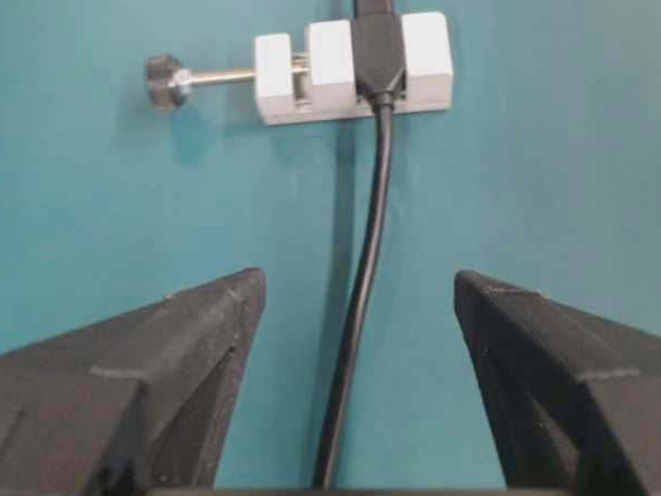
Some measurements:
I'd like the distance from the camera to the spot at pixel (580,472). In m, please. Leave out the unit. 0.093
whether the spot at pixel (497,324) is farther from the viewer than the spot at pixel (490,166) no
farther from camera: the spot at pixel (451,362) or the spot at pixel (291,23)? spot at pixel (291,23)
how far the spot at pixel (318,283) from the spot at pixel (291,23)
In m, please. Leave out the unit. 0.099
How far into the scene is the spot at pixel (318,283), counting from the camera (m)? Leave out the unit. 0.209
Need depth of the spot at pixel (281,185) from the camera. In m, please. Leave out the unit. 0.223
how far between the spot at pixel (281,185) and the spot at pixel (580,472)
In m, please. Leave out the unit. 0.147
